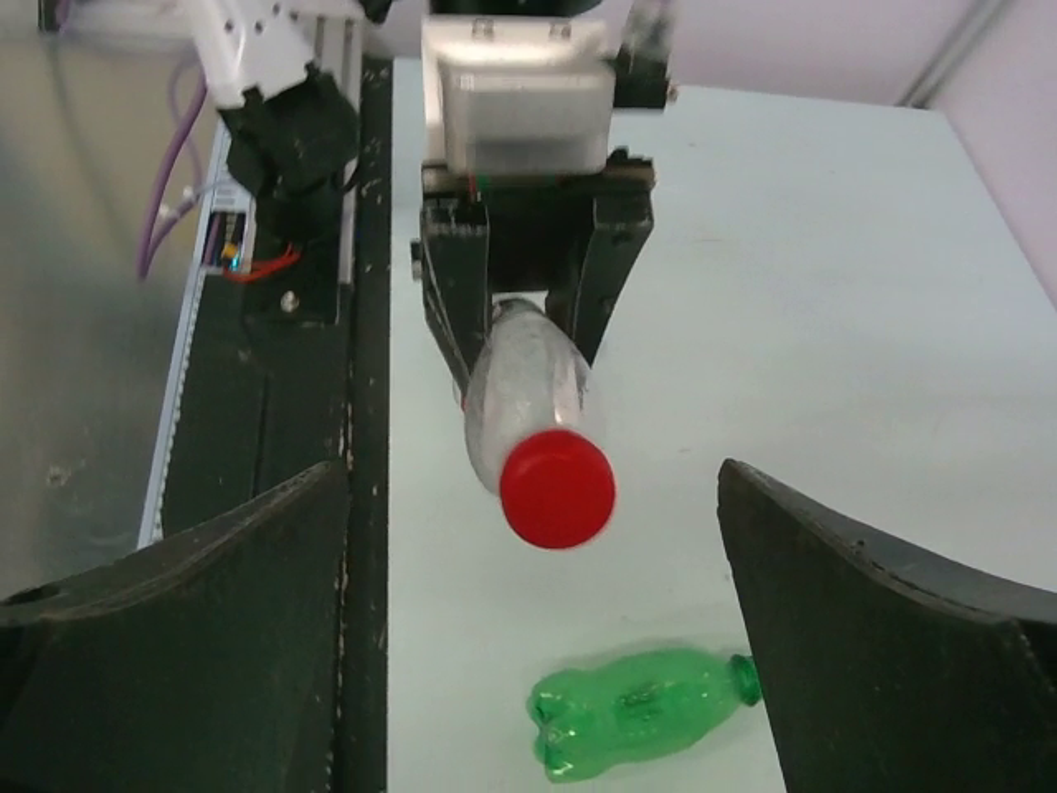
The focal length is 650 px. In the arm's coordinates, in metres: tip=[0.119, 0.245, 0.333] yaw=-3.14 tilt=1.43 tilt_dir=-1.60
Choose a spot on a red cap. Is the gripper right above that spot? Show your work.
Red cap: at (555, 483)
Where the gripper would land: (509, 522)
Gap right in the picture ≈ 0.012 m
Gap up in the picture ≈ 0.009 m
Picture right, in the arm's axes = (cos(yaw), sin(yaw)) = (cos(-3.14), sin(-3.14)) = (-1.000, -0.002)
Picture up, in the arm's axes = (-sin(yaw), cos(yaw)) = (0.002, -1.000)
Move = gap right × picture right + gap up × picture up = 0.012 × (-1.000, -0.002) + 0.009 × (0.002, -1.000) = (-0.012, -0.009) m
Goal = tip + move = (0.119, 0.245) + (-0.012, -0.009) = (0.107, 0.236) m
Distance to move = √((-0.012)² + (-0.009)²) = 0.015 m
Lined up (within 0.02 m)? 0.015 < 0.02, so yes
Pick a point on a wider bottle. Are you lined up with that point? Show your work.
Wider bottle: at (530, 428)
Where the gripper would land: (509, 522)
Gap right in the picture ≈ 0.006 m
Gap up in the picture ≈ 0.030 m
Picture right, in the arm's axes = (cos(yaw), sin(yaw)) = (cos(-3.14), sin(-3.14)) = (-1.000, -0.002)
Picture up, in the arm's axes = (-sin(yaw), cos(yaw)) = (0.002, -1.000)
Move = gap right × picture right + gap up × picture up = 0.006 × (-1.000, -0.002) + 0.030 × (0.002, -1.000) = (-0.006, -0.030) m
Goal = tip + move = (0.119, 0.245) + (-0.006, -0.030) = (0.113, 0.215) m
Distance to move = √((-0.006)² + (-0.030)²) = 0.031 m
Lined up (within 0.02 m)? 0.031 ≥ 0.02, so no
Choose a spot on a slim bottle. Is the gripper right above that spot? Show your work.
Slim bottle: at (639, 709)
Where the gripper would land: (509, 522)
Gap right in the picture ≈ 0.117 m
Gap up in the picture ≈ -0.022 m
Picture right, in the arm's axes = (cos(yaw), sin(yaw)) = (cos(-3.14), sin(-3.14)) = (-1.000, -0.002)
Picture up, in the arm's axes = (-sin(yaw), cos(yaw)) = (0.002, -1.000)
Move = gap right × picture right + gap up × picture up = 0.117 × (-1.000, -0.002) + (-0.022) × (0.002, -1.000) = (-0.117, 0.022) m
Goal = tip + move = (0.119, 0.245) + (-0.117, 0.022) = (0.002, 0.267) m
Distance to move = √((-0.117)² + 0.022²) = 0.119 m
Lined up (within 0.02 m)? 0.119 ≥ 0.02, so no
